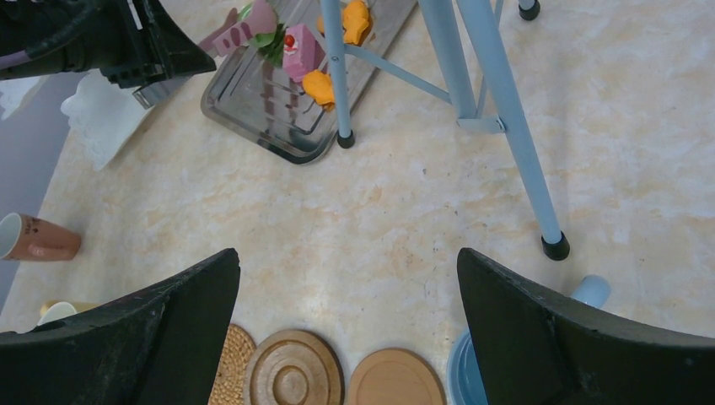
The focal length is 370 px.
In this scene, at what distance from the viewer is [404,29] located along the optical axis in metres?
0.446

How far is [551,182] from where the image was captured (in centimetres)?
32.7

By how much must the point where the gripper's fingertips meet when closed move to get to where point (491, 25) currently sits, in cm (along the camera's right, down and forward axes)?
(6.6, -10.4, 1.9)

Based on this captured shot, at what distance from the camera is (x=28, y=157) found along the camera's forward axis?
0.705 meters

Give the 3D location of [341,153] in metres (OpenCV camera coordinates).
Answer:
(-0.020, -0.060, 0.430)

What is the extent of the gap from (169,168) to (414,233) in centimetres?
40.3

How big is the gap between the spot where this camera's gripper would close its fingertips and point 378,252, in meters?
0.230

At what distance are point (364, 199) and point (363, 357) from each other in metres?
0.160

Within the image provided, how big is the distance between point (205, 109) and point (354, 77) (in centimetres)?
24.4

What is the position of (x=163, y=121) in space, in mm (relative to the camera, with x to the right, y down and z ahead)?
(-320, -138, 595)

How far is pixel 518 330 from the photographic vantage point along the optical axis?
95 mm

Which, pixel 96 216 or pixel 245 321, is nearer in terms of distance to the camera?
pixel 245 321

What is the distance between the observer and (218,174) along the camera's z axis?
19.87 inches

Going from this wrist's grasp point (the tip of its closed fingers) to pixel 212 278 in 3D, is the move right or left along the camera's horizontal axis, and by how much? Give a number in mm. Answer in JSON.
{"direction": "left", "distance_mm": 43}

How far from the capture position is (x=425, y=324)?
1.101 feet

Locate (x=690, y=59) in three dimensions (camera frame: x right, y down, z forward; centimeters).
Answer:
(28.6, -12.5, 31.0)

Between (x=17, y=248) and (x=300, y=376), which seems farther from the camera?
(x=17, y=248)

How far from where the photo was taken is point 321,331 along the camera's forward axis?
0.376 metres

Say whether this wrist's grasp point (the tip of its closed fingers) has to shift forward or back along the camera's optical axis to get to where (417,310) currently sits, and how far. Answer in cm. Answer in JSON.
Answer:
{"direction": "forward", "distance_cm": 19.3}

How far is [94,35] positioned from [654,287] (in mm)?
510

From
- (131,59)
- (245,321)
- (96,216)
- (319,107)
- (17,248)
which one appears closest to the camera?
(131,59)

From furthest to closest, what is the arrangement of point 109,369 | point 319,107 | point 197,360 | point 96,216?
point 96,216
point 319,107
point 197,360
point 109,369

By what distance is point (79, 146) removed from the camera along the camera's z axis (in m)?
0.682

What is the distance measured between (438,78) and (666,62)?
0.668 ft

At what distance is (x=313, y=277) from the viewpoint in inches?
15.67

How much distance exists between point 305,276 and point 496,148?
0.784ft

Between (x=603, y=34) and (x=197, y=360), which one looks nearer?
(x=197, y=360)
